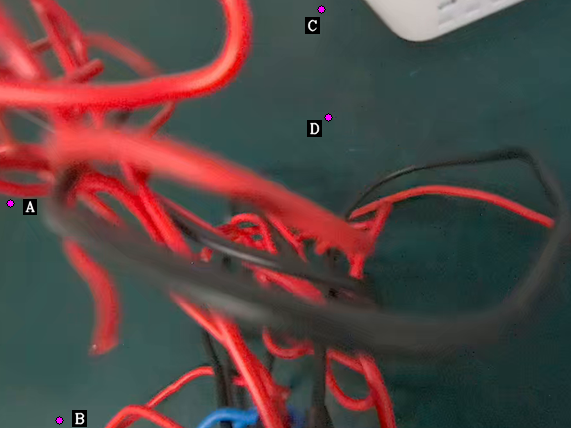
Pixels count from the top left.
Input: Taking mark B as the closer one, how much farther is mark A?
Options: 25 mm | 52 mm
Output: 52 mm
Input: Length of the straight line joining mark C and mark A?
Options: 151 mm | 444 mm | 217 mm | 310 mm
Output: 217 mm
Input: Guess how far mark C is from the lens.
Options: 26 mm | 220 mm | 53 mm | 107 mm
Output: 220 mm
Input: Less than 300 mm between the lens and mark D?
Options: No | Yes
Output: Yes
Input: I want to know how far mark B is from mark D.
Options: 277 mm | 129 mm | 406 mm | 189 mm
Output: 189 mm
